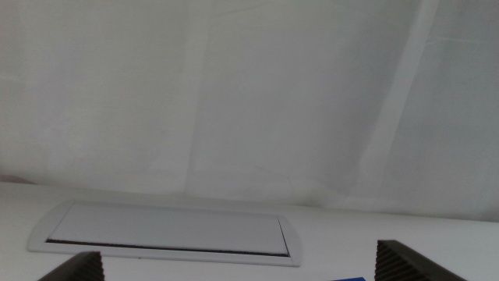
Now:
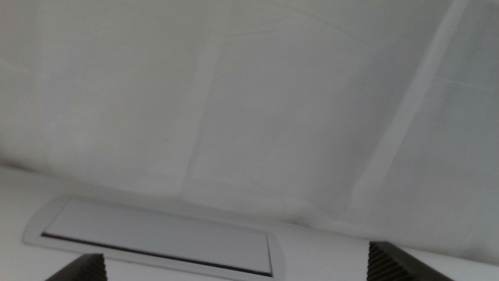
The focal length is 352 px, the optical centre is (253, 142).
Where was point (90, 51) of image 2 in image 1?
[75, 50]
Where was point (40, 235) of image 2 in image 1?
[45, 241]
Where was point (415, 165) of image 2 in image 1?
[421, 129]
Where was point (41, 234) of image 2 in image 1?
[46, 241]
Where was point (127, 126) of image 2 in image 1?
[122, 124]
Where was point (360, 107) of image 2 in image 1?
[357, 76]
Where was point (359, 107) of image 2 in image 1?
[356, 76]
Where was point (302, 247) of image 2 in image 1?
[316, 227]
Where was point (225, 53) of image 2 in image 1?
[213, 35]
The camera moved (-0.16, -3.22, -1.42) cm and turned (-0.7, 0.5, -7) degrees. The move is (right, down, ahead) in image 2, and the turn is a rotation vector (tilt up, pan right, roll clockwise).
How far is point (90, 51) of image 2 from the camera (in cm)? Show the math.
In image 1: (75, 50)
Lens distortion: small
With the camera's turn undone = (75, 50) rotated by (0.7, -0.5, 7) degrees = (83, 24)
Shift in y = 24 - 51 = -27 px
Pixels from centre = 24 - 142 = -118 px
Depth = (focal length * move down - pixels from centre * move ahead) / shift = (352 * (-3.22) - (-118) * (-1.42)) / (-27) = (-1133.44 - 167.56) / (-27) = -1301 / (-27) = 48.2 cm
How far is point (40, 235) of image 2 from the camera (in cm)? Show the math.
In image 1: (45, 241)
Lens distortion: small
With the camera's turn undone = (45, 241) rotated by (0.7, -0.5, 7) degrees = (31, 211)
Shift in y = 211 - 235 = -24 px
Pixels from centre = 211 - 142 = 69 px
Depth = (focal length * move down - pixels from centre * move ahead) / shift = (352 * (-3.22) - 69 * (-1.42)) / (-24) = (-1133.44 - (-97.98)) / (-24) = -1035.46 / (-24) = 43.1 cm
